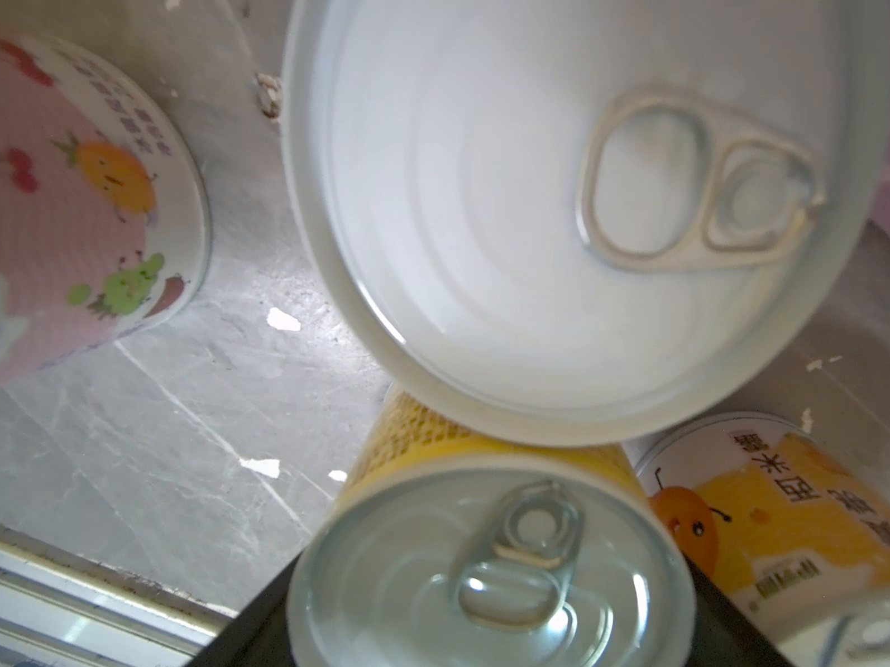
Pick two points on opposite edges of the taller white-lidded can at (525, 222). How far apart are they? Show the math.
Physical size ≈ 7.7 cm
Opposite edges: (300, 222), (864, 222)
Size in pixels = 864 − 300 = 564 px
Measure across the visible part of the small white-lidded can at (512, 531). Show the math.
Physical size ≈ 5.8 cm
Opposite edges: (321, 531), (665, 531)
Size in pixels = 665 − 321 = 344 px
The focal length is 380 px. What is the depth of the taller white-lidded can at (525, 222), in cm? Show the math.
Depth = focal length × physical size / size in pixels = 380 × 7.7 / 564 = 5.2 cm
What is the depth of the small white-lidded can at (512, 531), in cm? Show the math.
Depth = focal length × physical size / size in pixels = 380 × 5.8 / 344 = 6.4 cm
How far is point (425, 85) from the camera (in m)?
0.05
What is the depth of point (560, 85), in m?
0.05
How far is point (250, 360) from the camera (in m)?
0.12
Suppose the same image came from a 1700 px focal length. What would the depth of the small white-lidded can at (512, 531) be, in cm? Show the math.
Depth = focal length × physical size / size in pixels = 1700 × 5.8 / 344 = 28.7 cm
